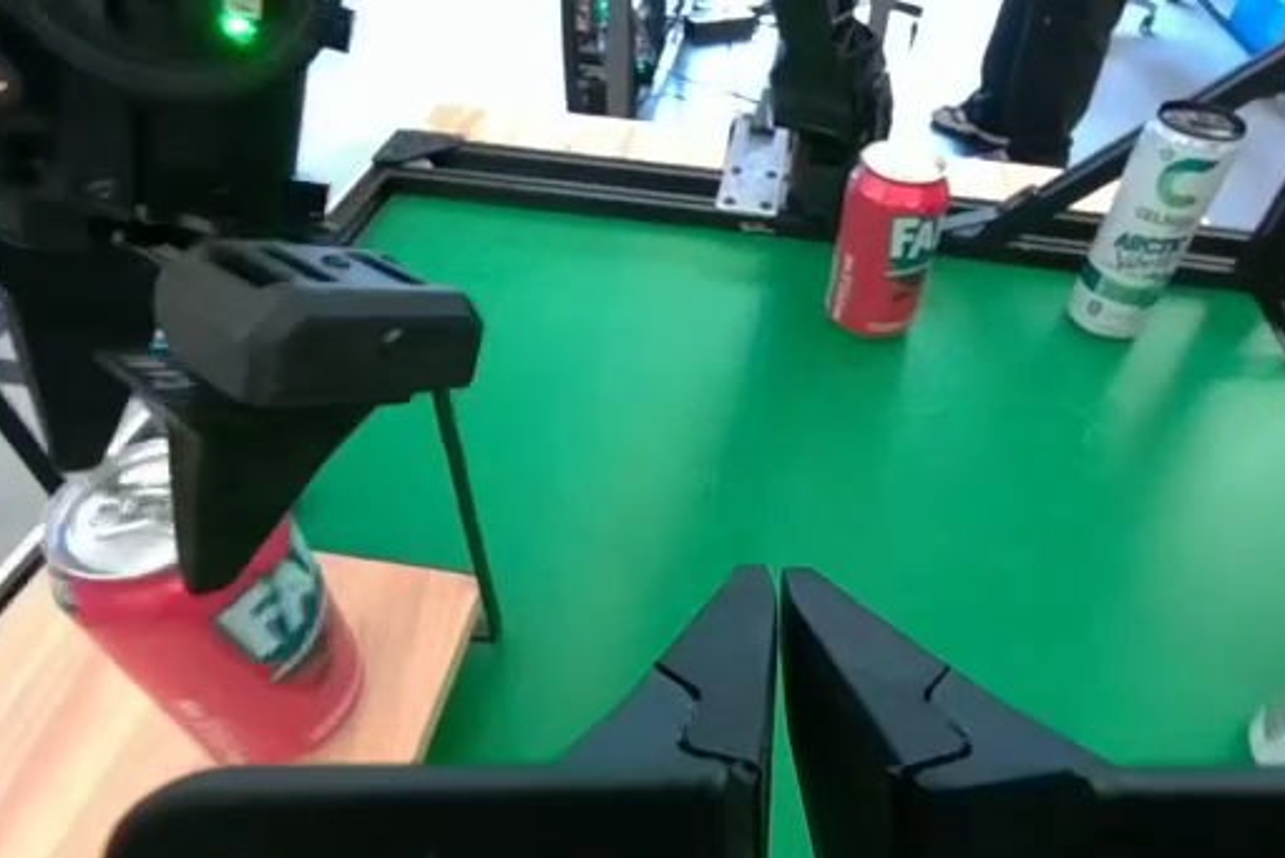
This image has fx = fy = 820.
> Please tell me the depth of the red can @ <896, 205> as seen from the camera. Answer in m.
Its depth is about 0.51 metres.
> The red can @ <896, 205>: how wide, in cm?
6 centimetres
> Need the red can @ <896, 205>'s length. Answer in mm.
around 128 millimetres
